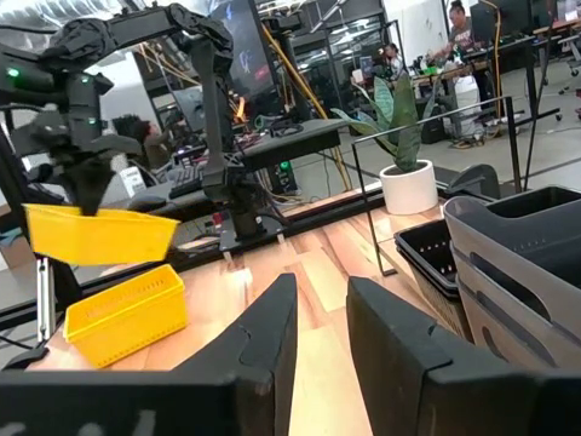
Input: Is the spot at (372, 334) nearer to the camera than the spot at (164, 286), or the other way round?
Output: The spot at (372, 334).
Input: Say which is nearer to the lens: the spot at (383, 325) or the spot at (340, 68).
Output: The spot at (383, 325).
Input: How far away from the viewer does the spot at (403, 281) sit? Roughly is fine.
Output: ~498 millimeters.
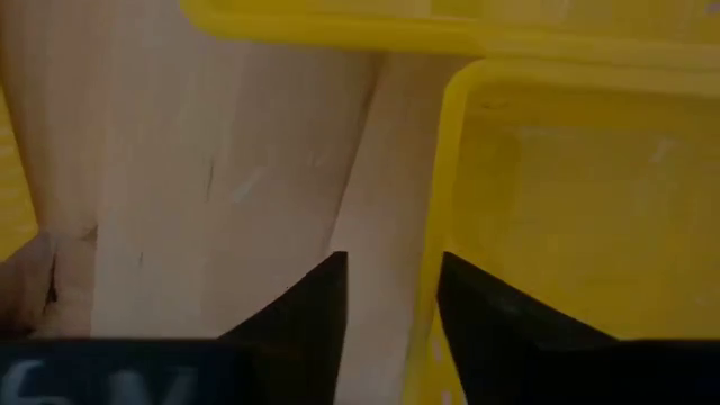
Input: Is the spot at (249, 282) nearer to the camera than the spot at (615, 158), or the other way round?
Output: The spot at (615, 158).
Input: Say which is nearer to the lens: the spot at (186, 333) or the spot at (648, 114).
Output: The spot at (648, 114).
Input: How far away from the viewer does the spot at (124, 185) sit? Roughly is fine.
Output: ~138 millimeters.
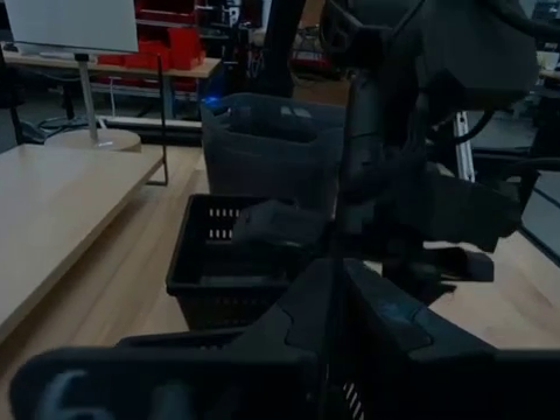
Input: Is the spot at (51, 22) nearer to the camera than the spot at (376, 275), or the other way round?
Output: The spot at (376, 275).
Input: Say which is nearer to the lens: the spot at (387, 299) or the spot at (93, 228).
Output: The spot at (387, 299).
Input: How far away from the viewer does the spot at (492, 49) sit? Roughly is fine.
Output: ~172 millimeters.
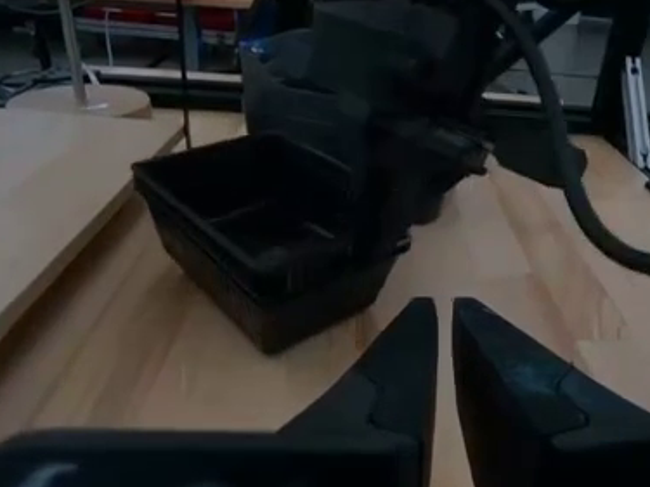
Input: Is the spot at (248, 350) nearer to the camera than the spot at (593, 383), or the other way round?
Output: The spot at (593, 383).
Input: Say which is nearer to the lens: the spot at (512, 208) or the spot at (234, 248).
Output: The spot at (234, 248).
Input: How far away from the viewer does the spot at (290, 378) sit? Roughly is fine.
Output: ~322 millimeters.
